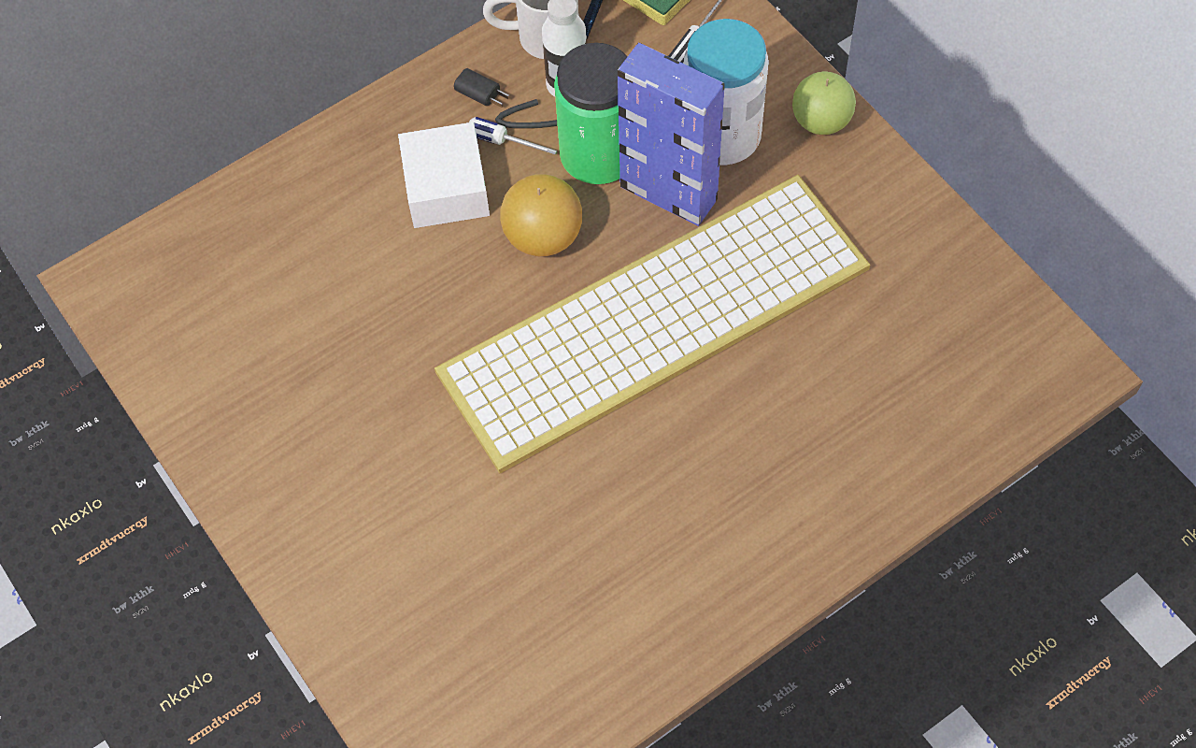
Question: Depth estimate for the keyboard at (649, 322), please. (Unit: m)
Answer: ~1.74 m

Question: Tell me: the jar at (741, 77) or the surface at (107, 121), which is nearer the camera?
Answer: the jar at (741, 77)

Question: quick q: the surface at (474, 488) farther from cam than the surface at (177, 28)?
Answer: no

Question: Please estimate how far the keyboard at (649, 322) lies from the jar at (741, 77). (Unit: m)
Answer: ~0.26 m

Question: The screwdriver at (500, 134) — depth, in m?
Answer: ~1.84 m

